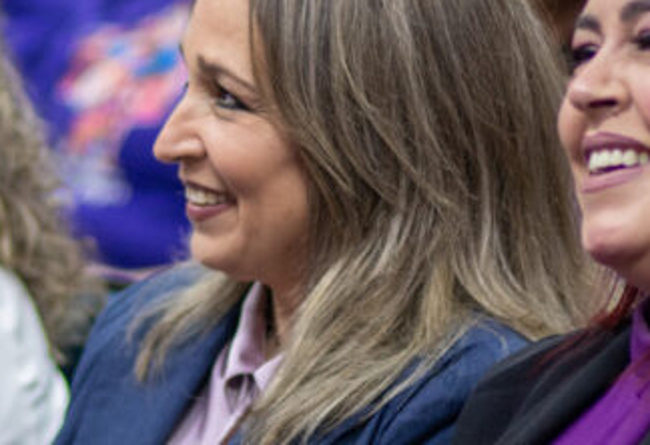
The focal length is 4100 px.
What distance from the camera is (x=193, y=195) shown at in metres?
4.33

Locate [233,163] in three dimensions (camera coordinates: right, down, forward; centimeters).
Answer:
(-9, -6, 422)

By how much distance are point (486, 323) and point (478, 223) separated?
0.16m

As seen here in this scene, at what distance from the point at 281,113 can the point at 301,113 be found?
1.6 inches

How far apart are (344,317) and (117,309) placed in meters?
0.89

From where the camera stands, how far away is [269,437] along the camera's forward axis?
4021 mm

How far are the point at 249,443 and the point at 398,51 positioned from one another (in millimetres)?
426

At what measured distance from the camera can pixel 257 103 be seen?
13.9ft

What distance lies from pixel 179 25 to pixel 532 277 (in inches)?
151

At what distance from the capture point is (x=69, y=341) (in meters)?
5.68

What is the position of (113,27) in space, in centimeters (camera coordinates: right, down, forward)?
(-44, -41, 854)

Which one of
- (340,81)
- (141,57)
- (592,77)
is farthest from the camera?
(141,57)

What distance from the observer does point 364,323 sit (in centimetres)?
411

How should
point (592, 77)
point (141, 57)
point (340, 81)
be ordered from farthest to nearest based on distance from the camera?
point (141, 57) → point (340, 81) → point (592, 77)

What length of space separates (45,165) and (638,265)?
2493mm

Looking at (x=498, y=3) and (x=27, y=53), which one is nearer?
(x=498, y=3)

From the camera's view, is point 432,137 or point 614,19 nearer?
point 614,19

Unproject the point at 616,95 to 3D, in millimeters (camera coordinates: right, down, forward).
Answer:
(241, -105, 3388)

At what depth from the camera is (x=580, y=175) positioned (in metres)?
3.52

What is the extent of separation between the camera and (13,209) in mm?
5597

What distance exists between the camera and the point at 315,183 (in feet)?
13.8

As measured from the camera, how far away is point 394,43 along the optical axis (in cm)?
415

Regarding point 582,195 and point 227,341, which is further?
point 227,341
